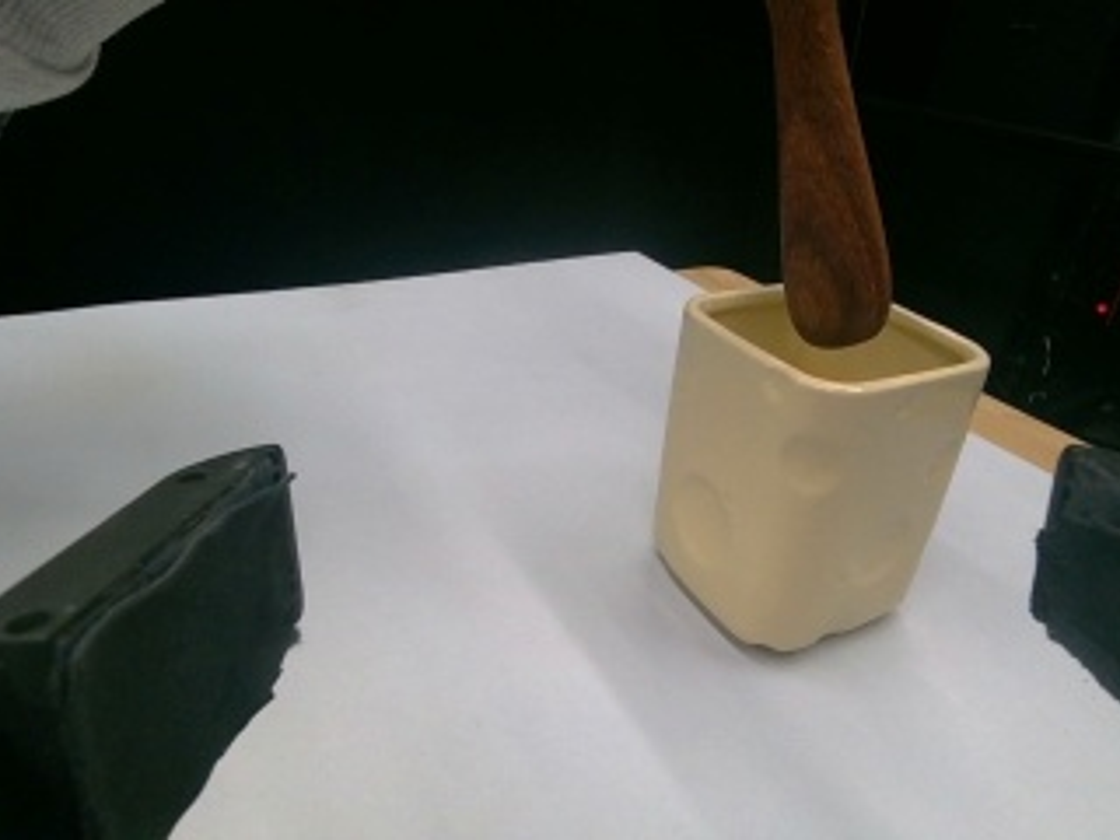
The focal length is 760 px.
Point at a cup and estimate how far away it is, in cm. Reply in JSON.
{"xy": [817, 432], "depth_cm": 22.0}
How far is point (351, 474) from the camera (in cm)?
35.0
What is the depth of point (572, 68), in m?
0.835
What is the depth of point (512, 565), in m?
0.304
